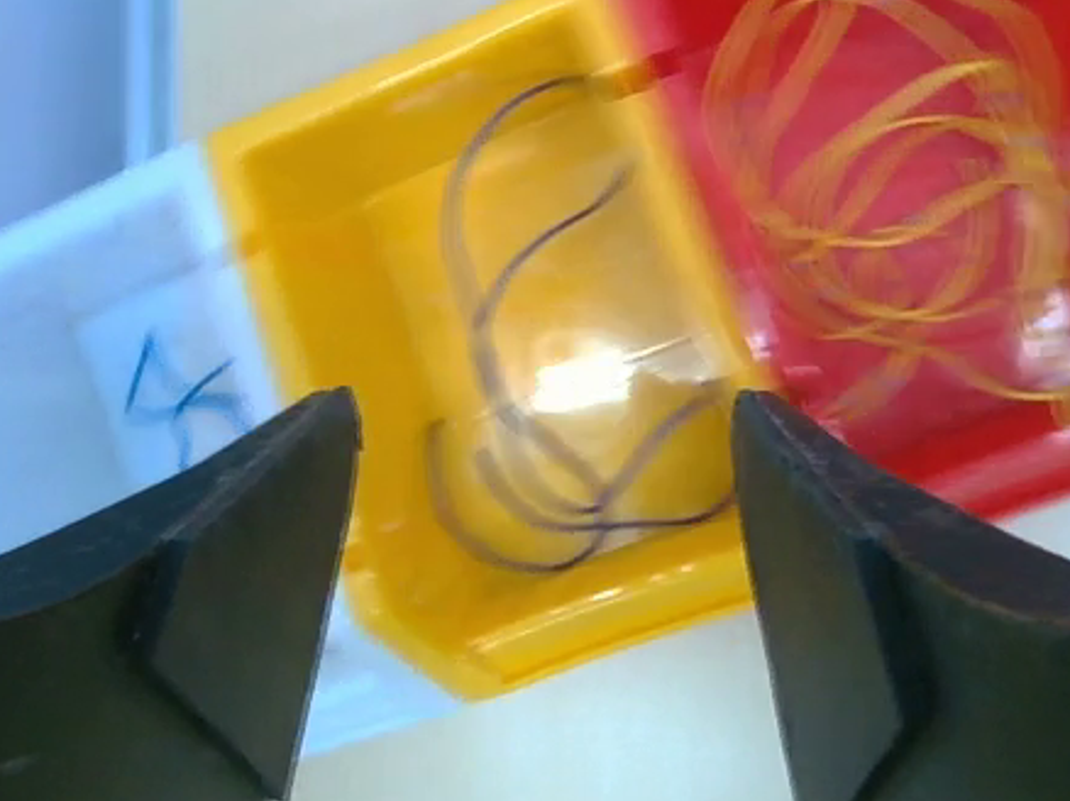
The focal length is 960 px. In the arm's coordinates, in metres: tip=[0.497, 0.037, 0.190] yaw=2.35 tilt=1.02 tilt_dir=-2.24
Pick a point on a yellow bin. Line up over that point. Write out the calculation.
Yellow bin: pixel (604, 355)
Where the gripper would land: (664, 409)
Offset right in the picture ≈ -0.020 m
Offset up in the picture ≈ 0.018 m
Picture right, in the arm's axes = (cos(yaw), sin(yaw)) = (cos(2.35), sin(2.35)) = (-0.703, 0.711)
Picture up, in the arm's axes = (-sin(yaw), cos(yaw)) = (-0.711, -0.703)
Move = offset right · picture right + offset up · picture up = -0.020 · (-0.703, 0.711) + 0.018 · (-0.711, -0.703) = (0.001, -0.027) m
Target = tip + move = (0.497, 0.037) + (0.001, -0.027) = (0.498, 0.010) m
Distance to move = √(0.001² + (-0.027)²) = 0.027 m
Lined up before moving (within 0.02 m)? 0.027 ≥ 0.02, so no
